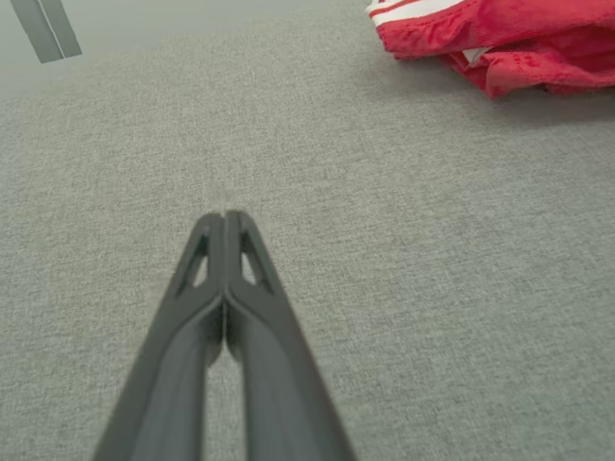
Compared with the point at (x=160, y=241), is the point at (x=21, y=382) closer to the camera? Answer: Yes
